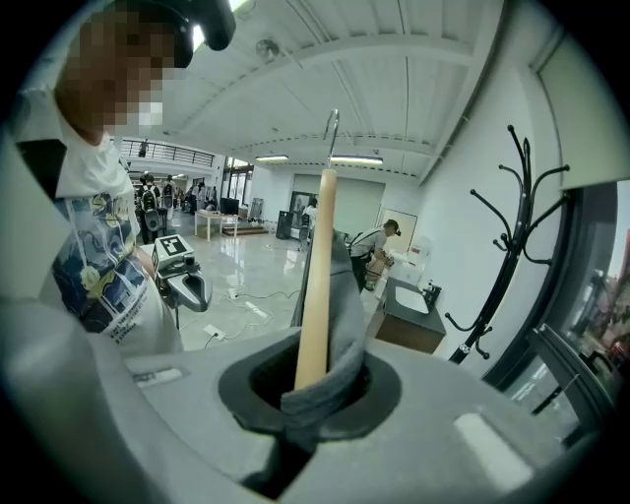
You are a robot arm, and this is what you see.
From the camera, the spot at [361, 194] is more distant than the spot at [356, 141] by 1.72 meters.
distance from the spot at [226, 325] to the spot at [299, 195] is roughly 4.39 meters
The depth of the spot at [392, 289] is 1.29 meters.
